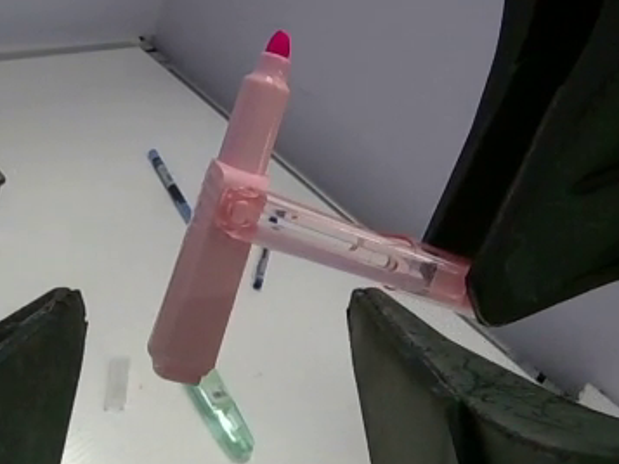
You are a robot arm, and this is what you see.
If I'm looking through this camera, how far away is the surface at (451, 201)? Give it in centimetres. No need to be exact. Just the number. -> 17
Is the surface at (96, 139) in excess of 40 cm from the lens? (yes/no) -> Yes
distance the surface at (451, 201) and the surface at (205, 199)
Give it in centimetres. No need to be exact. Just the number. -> 6
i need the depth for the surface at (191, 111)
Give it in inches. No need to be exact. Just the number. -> 33
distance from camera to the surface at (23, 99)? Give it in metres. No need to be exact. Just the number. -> 0.69
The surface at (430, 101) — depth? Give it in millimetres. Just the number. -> 796
